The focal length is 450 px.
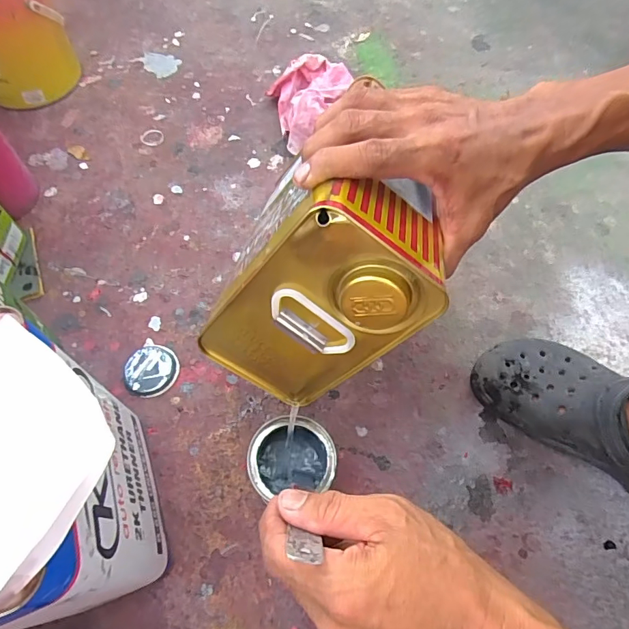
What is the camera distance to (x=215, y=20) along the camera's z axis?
33.73 inches

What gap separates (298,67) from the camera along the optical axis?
70.8 centimetres

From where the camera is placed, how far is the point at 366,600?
213mm

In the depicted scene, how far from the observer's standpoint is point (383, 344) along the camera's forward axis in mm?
303

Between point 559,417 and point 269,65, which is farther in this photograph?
point 269,65

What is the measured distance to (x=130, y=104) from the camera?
2.441 ft

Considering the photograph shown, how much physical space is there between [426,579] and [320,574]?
52 mm

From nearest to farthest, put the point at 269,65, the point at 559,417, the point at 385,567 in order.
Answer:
1. the point at 385,567
2. the point at 559,417
3. the point at 269,65

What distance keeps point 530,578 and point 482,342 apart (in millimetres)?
246

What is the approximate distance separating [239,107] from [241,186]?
0.175 meters

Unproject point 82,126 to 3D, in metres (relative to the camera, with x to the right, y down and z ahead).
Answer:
(-0.378, -0.305, 0.711)

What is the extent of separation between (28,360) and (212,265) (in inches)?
13.91

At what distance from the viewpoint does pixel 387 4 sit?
34.76 inches

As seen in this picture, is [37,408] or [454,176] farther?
[454,176]

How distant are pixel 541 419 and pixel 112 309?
506 millimetres

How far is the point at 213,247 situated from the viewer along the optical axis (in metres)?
0.604

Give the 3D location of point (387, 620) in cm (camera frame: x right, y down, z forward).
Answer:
(3.4, 14.5, 21.3)

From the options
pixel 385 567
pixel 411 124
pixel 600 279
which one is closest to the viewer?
pixel 385 567

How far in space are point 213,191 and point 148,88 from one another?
279 mm

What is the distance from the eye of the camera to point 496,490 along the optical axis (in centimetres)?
46.6

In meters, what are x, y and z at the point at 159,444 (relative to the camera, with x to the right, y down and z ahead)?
(-0.167, 0.140, 0.475)

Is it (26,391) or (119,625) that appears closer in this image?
(26,391)

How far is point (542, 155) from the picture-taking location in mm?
292
